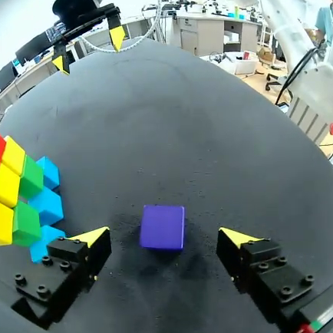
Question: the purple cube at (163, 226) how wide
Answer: ~3.0 cm

